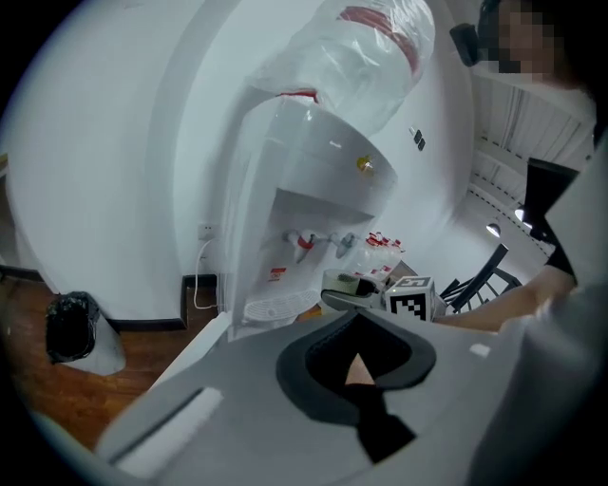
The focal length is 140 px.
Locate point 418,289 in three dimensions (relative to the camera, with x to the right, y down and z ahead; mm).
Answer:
(163, 71, 175)

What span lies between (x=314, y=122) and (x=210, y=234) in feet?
1.941

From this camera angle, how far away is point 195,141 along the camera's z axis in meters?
0.333

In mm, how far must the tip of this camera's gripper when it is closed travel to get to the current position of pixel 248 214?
135

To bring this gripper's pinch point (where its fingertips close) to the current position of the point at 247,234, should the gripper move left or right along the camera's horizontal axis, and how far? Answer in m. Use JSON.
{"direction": "left", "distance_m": 0.090}

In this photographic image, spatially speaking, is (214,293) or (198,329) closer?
(198,329)

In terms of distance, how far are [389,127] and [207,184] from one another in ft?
3.267

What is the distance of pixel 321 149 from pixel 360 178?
0.087m

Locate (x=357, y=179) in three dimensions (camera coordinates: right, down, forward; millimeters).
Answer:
(76, -93, 203)

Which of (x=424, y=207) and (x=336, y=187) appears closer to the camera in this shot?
(x=336, y=187)

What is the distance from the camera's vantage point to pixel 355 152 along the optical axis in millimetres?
171

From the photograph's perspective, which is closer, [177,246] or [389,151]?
[177,246]

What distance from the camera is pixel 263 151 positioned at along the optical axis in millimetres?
132

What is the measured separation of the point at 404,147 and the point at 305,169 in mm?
1115

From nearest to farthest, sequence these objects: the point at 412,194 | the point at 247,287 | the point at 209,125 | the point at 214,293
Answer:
the point at 247,287, the point at 209,125, the point at 214,293, the point at 412,194

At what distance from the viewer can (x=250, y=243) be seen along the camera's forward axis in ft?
0.640

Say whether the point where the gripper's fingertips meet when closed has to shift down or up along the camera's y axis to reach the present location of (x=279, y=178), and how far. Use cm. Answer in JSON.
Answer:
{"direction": "up", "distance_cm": 12.4}

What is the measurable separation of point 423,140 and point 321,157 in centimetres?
136.9

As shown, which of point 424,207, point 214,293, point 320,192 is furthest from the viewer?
point 424,207

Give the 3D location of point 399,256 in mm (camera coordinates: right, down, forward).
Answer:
(1012, 177, 1428)

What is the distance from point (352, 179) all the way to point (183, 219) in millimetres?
594

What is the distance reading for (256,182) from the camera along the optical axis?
0.151 m

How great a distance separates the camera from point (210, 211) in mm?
482

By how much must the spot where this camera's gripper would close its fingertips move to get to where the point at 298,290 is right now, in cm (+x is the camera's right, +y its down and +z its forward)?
(-3.4, 9.1, 28.8)

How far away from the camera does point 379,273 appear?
138.0cm

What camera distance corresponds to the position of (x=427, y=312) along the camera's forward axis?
16.6 cm

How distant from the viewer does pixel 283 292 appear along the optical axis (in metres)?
0.363
